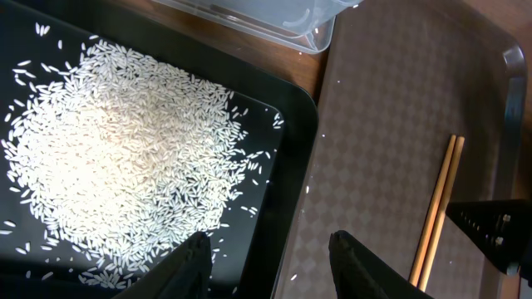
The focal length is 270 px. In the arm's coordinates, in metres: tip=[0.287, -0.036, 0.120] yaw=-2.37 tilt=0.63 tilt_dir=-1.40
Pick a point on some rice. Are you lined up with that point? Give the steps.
Rice: pixel (116, 166)
Spot straight below the gripper: (203, 198)
Offset right in the picture: about -0.063 m
Offset up in the picture: about 0.025 m
Picture right, in the arm's axes = (cos(yaw), sin(yaw)) = (cos(-2.37), sin(-2.37)) = (-0.717, -0.697)
Picture up, in the arm's axes = (-sin(yaw), cos(yaw)) = (0.697, -0.717)
Move = offset right * picture right + offset up * picture up = -0.063 * (-0.717, -0.697) + 0.025 * (0.697, -0.717) = (0.063, 0.026) m
Goal = tip + move = (0.287, -0.036) + (0.063, 0.026) = (0.350, -0.010) m
Distance to move = sqrt(0.063^2 + 0.026^2) = 0.068 m
Lined up (within 0.02 m)? 0.068 >= 0.02, so no
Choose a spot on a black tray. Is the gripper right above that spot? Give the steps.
Black tray: pixel (295, 166)
Spot straight below the gripper: (203, 198)
Offset right in the picture: about 0.068 m
Offset up in the picture: about 0.026 m
Picture right, in the arm's axes = (cos(yaw), sin(yaw)) = (cos(-2.37), sin(-2.37)) = (-0.717, -0.697)
Picture up, in the arm's axes = (-sin(yaw), cos(yaw)) = (0.697, -0.717)
Move = offset right * picture right + offset up * picture up = 0.068 * (-0.717, -0.697) + 0.026 * (0.697, -0.717) = (-0.031, -0.066) m
Goal = tip + move = (0.287, -0.036) + (-0.031, -0.066) = (0.256, -0.102) m
Distance to move = sqrt((-0.031)^2 + (-0.066)^2) = 0.073 m
Lined up (within 0.02 m)? 0.073 >= 0.02, so no
